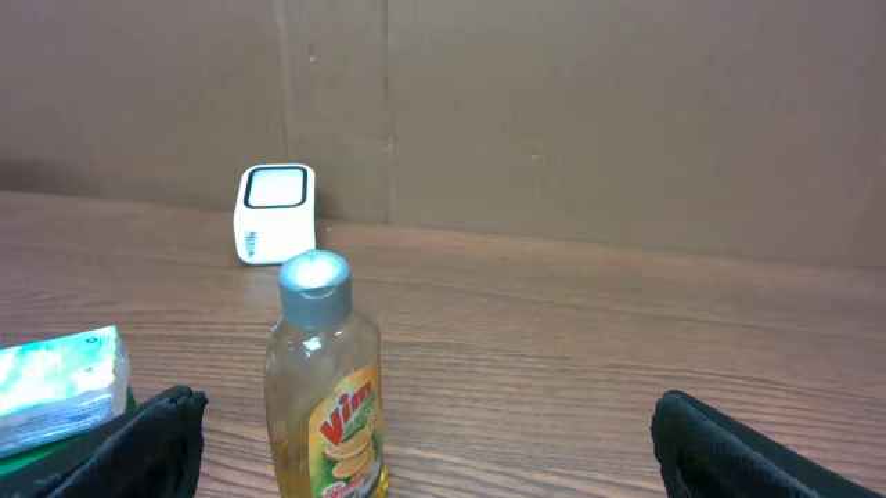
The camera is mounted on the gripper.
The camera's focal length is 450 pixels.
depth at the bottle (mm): 198
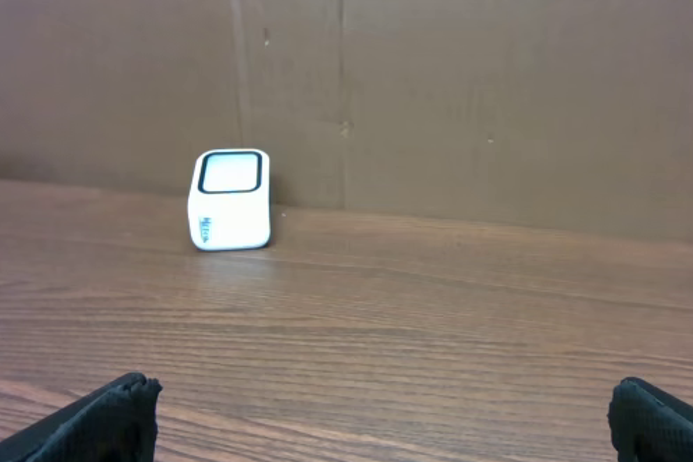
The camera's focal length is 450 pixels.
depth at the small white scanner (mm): 515
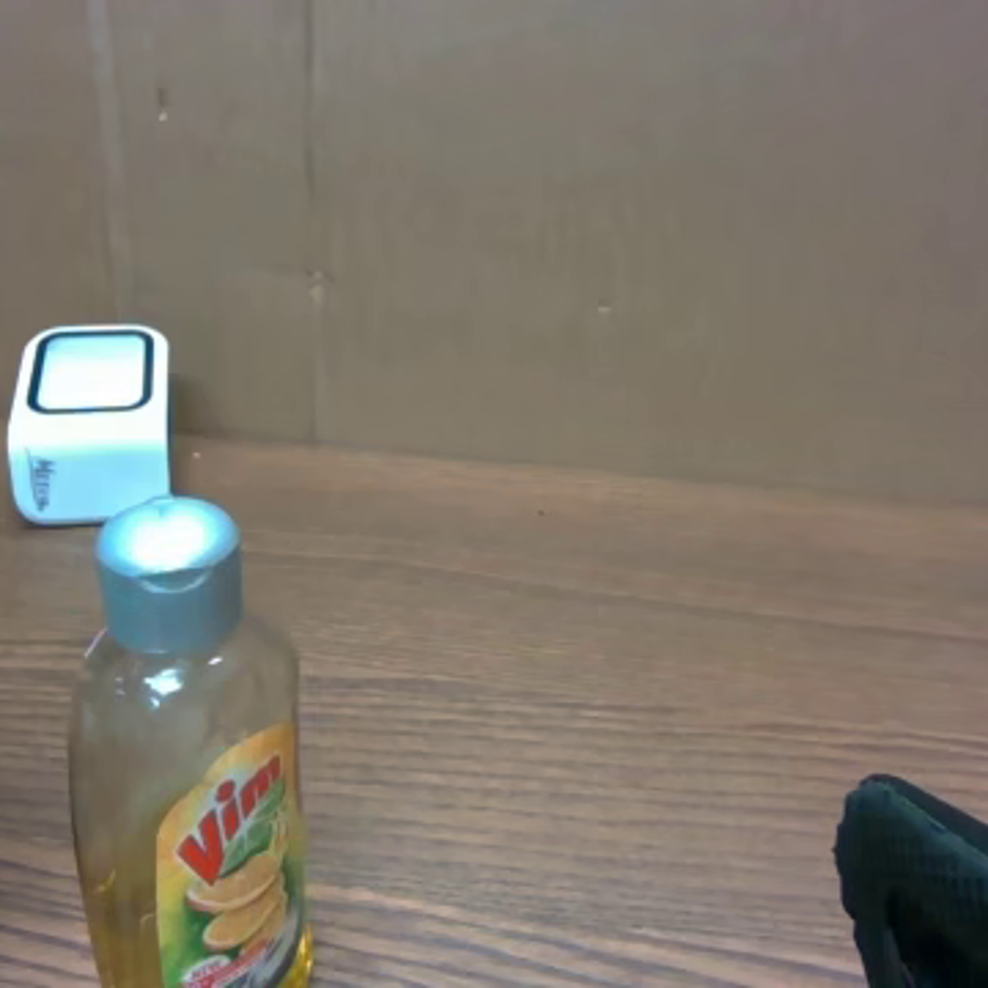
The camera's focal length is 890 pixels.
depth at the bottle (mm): 197
